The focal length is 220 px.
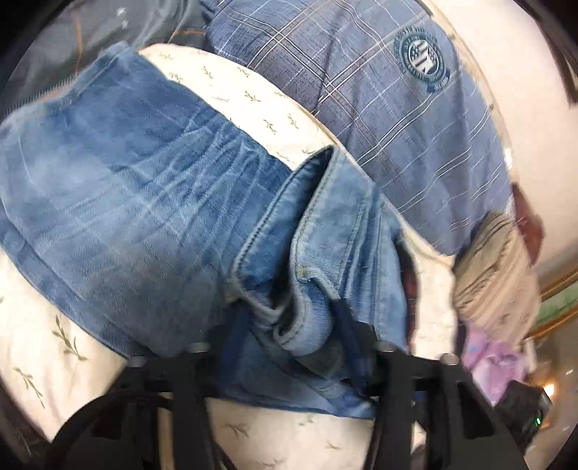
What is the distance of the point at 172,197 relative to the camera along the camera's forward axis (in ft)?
0.418

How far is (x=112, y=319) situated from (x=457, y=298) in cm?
67.8

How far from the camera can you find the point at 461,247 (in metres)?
0.473

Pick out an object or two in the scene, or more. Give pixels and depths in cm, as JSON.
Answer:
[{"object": "faded blue pants", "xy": [145, 203], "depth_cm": 11.5}]

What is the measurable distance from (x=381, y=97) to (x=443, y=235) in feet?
1.162

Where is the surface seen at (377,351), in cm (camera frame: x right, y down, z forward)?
(3.2, 4.0, 7.3)

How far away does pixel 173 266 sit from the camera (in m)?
0.115

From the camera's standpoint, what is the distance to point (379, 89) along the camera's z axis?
28.6 centimetres

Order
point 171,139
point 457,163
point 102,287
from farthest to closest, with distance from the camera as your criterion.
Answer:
point 457,163
point 171,139
point 102,287

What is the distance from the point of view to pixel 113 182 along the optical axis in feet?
0.340

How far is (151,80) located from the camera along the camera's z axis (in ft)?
0.460

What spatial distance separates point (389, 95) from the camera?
11.48 inches

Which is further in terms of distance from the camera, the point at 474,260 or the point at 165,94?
the point at 474,260

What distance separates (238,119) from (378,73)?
0.854ft

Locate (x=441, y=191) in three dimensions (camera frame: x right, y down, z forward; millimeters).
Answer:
(326, -117, 397)

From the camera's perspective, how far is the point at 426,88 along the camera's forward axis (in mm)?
275

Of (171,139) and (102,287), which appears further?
(171,139)

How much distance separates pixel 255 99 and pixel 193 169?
6.00 inches
